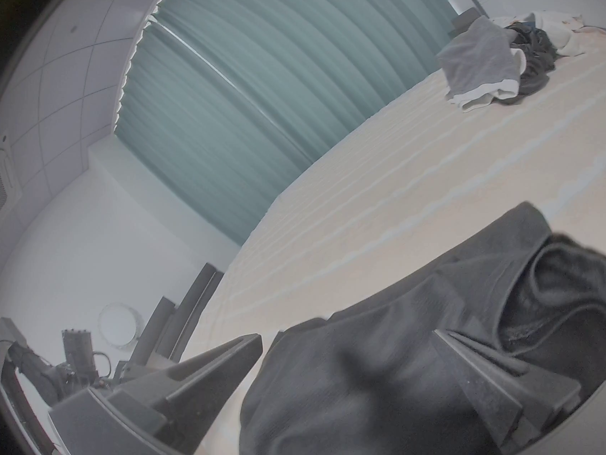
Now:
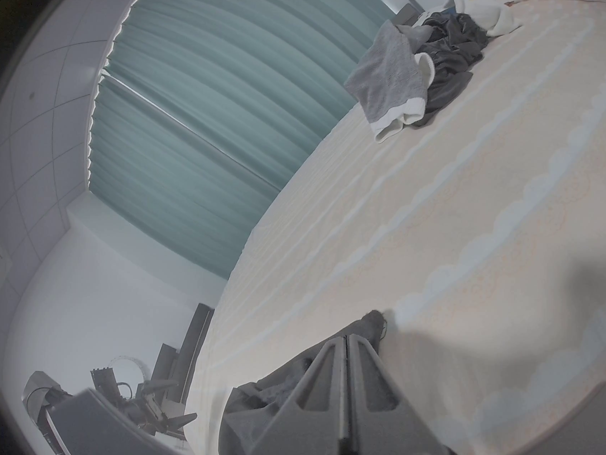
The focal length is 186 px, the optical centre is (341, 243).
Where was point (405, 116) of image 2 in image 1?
[500, 92]
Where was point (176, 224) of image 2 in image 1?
[199, 180]
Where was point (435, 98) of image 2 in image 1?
[523, 86]
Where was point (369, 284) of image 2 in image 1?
[502, 197]
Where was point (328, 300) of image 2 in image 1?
[449, 216]
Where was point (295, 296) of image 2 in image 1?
[385, 224]
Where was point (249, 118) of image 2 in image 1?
[296, 85]
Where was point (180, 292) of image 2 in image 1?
[190, 249]
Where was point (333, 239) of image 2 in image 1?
[433, 174]
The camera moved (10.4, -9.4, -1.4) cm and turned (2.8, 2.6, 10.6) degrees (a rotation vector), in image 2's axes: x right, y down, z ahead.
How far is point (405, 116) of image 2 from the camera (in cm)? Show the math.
Match in image 1: (500, 92)
Lens distortion: too large to triangulate
Depth ~ 22.1 cm
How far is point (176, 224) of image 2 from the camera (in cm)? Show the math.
Match in image 1: (199, 180)
Lens distortion: too large to triangulate
Depth ~ 170.0 cm
